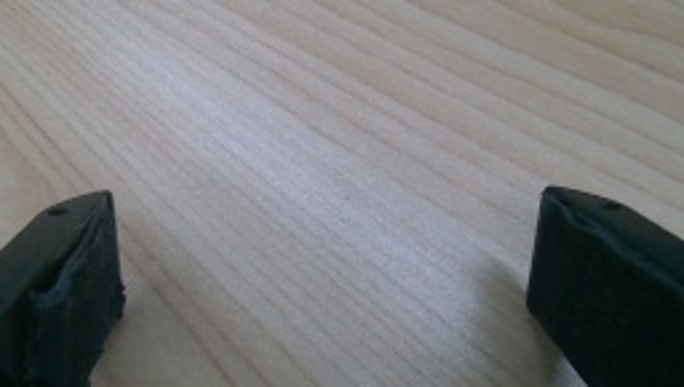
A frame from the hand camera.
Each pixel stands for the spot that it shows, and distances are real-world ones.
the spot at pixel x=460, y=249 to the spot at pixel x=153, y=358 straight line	0.059 m
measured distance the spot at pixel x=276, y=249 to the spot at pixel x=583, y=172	0.064 m
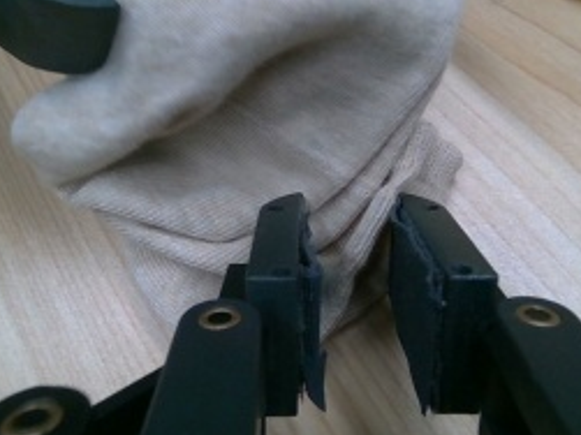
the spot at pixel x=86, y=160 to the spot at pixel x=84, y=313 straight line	0.043 m
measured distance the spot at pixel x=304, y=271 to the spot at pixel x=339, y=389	0.045 m
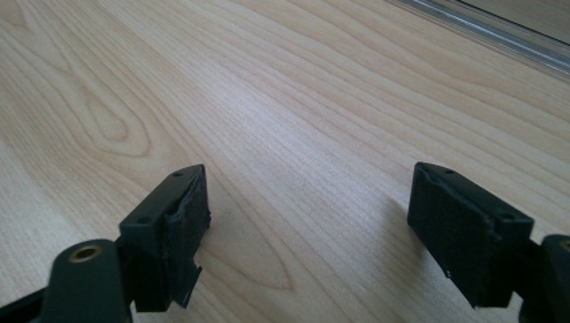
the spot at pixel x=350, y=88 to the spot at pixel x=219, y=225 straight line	0.084 m
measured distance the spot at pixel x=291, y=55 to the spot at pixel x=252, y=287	0.108 m
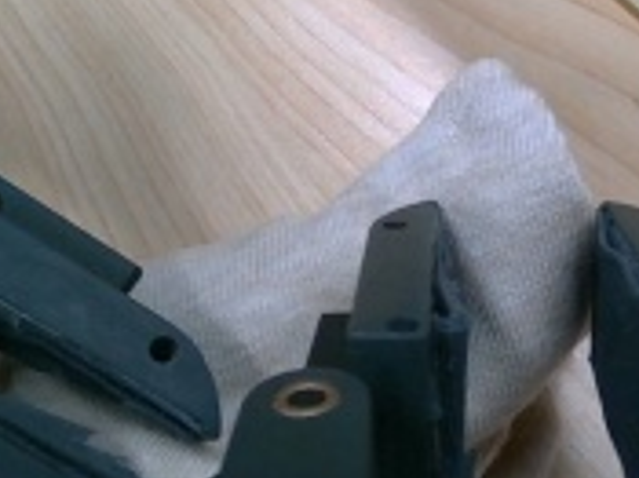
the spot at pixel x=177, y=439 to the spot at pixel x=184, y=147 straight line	0.079 m
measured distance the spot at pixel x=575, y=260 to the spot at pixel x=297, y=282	0.034 m
